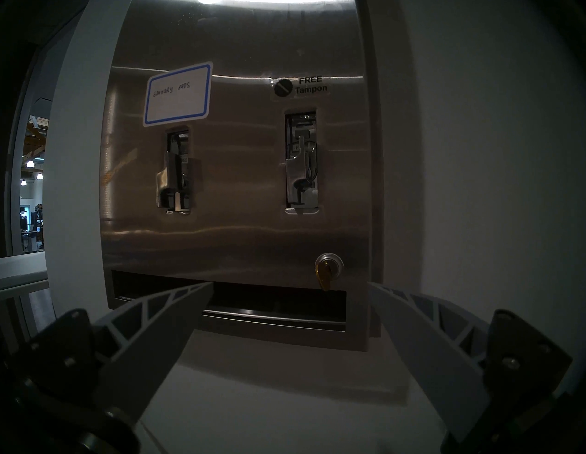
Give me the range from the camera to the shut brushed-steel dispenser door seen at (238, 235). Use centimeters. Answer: 20.2
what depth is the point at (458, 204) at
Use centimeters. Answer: 21.4
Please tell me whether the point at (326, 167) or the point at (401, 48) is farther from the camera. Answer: point at (401, 48)
